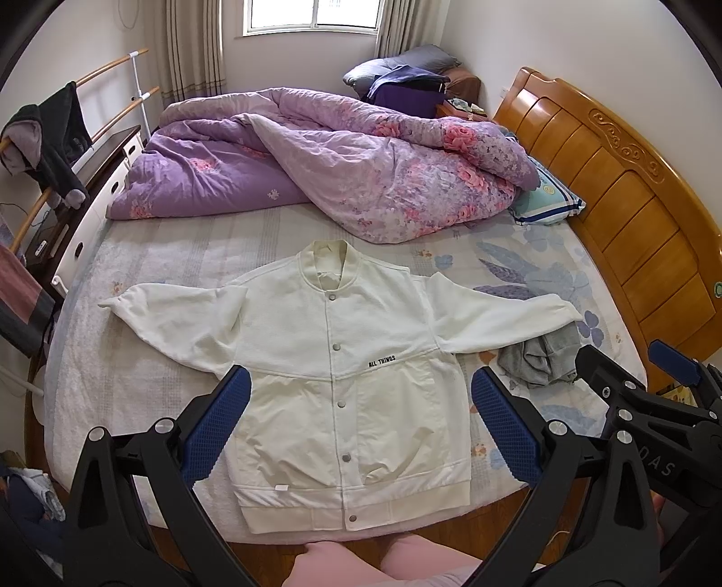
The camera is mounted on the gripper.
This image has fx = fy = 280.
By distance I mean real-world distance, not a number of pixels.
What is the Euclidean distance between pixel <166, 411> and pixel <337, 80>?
307.1 cm.
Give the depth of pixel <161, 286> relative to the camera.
59.0 cm.
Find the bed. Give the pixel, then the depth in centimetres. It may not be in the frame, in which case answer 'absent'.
<135, 398>, 42.5 cm
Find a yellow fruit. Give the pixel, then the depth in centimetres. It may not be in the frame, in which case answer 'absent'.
absent
